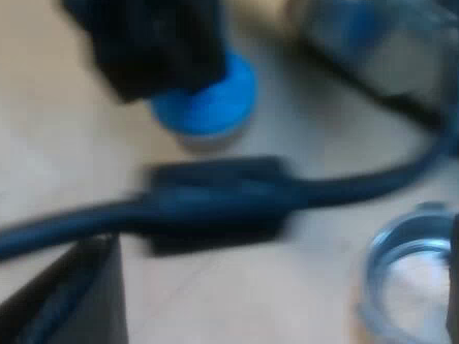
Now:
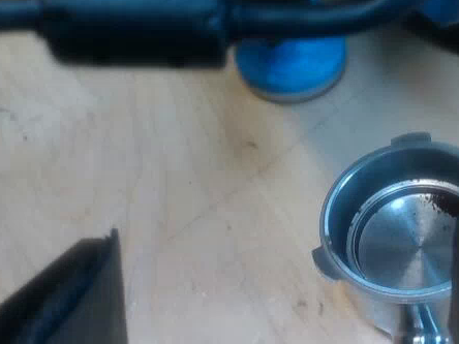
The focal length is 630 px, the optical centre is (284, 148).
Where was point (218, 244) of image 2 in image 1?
[204, 315]
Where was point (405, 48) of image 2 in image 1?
[346, 112]
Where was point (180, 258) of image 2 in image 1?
[170, 332]
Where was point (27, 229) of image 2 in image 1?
hidden
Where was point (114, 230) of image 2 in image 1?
hidden
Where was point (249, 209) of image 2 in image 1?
[228, 278]
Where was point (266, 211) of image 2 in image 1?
[243, 278]
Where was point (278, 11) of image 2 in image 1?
moved
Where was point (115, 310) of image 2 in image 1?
on the gripper
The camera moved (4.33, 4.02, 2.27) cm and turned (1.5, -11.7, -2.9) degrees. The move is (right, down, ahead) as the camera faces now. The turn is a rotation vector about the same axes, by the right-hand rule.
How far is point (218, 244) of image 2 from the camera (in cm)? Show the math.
Same point in image 1: (204, 315)
Lens distortion: small
With the camera's turn undone = (204, 315) rotated by (-1.5, 11.7, 2.9) degrees = (324, 331)
Parallax in x = 324 − 218 = 106 px
Pixels from centre = 324 − 284 = 40 px
Depth = (focal length × move right − pixels from centre × move ahead) / parallax = (630 × 4.33 − 40 × 2.27) / 106 = (2727.9 − 90.8) / 106 = 2637.1 / 106 = 24.9 cm
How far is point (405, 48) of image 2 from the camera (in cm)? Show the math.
Same point in image 1: (346, 112)
Lens distortion: small
With the camera's turn undone = (346, 112) rotated by (-1.5, 11.7, 2.9) degrees = (482, 134)
Parallax in y = 134 − 48 = 86 px
Pixels from centre = 134 − 148 = -14 px
Depth = (focal length × move down − pixels from centre × move ahead) / parallax = (630 × 4.02 − (-14) × 2.27) / 86 = (2532.6 − (-31.78)) / 86 = 2564.38 / 86 = 29.8 cm
